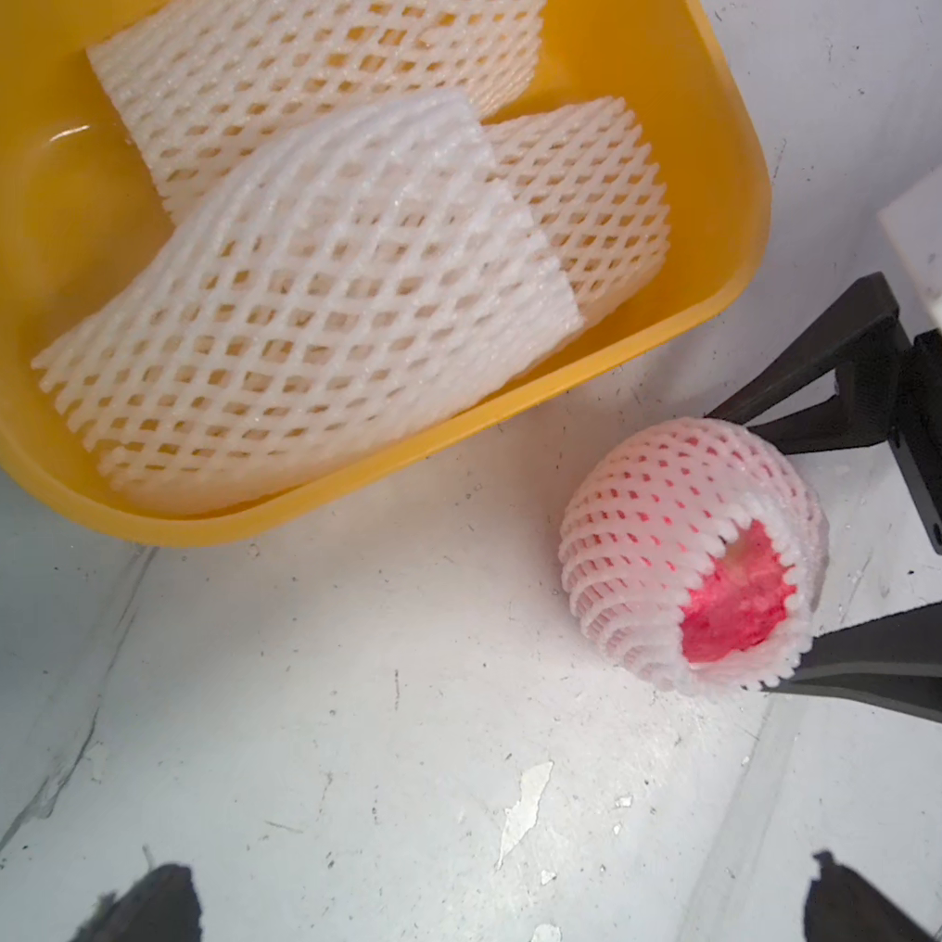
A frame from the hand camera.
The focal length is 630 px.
**Question:** From which side should air be blown at the apple to move it toward the photo's middle, right or left?
**Answer:** right

**Question:** On a centred gripper, which side is a bumper pad against the yellow tray at (697, 192) least needed, right or left?
**Answer:** left

